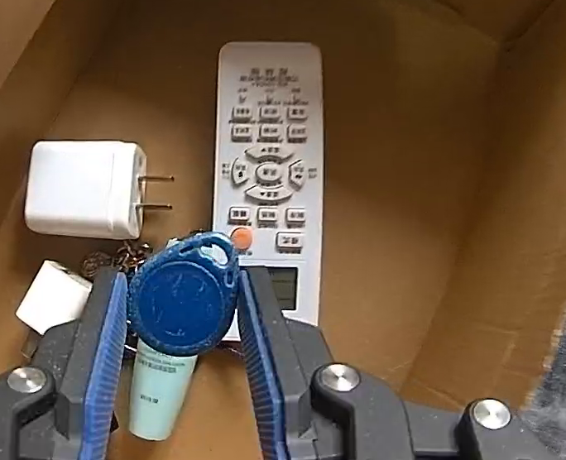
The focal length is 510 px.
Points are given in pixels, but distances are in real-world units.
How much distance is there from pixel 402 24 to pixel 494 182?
93mm

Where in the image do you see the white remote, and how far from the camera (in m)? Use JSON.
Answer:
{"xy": [269, 174], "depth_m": 0.213}

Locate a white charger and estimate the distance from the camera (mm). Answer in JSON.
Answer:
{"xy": [81, 190], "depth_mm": 203}

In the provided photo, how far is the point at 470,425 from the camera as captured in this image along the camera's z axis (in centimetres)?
7.3

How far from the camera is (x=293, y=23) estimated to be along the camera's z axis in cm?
24.2

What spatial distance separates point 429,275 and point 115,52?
0.619 feet

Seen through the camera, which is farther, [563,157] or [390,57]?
[390,57]

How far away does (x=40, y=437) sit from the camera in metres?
0.067

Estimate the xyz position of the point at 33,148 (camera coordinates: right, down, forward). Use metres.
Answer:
(-0.110, -0.035, 0.205)

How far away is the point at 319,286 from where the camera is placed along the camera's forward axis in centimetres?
23.1

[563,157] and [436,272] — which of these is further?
[436,272]

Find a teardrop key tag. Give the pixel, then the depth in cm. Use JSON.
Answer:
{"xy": [189, 306], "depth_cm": 11.9}

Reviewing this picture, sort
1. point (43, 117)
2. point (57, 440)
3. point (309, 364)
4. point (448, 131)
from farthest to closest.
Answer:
point (448, 131)
point (43, 117)
point (309, 364)
point (57, 440)

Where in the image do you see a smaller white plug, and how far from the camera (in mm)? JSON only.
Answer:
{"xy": [52, 294], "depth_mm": 200}

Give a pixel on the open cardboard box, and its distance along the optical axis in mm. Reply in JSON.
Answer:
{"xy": [565, 157], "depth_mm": 157}

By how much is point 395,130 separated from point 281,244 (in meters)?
0.081

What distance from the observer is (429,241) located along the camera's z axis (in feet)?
0.777

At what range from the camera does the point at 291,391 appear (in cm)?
7.9

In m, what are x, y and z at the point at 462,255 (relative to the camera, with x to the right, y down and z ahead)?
(0.085, 0.014, 0.231)

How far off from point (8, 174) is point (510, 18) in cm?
26.0

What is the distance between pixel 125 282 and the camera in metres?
0.117

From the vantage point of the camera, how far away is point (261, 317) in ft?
0.337
